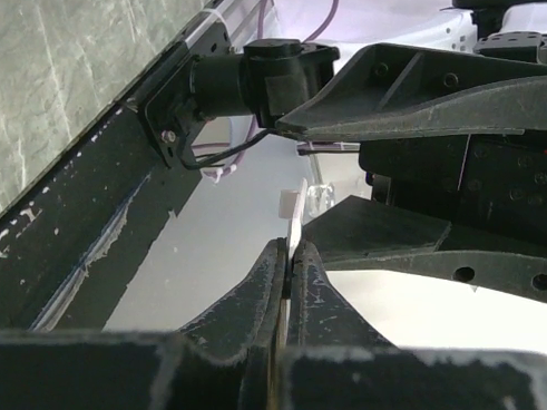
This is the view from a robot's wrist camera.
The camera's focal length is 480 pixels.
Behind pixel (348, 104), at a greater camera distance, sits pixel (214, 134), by 15.0 in.
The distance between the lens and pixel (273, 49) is 17.0 in.
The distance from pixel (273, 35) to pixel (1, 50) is 19.1 in.
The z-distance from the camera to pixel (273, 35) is 28.8 in.
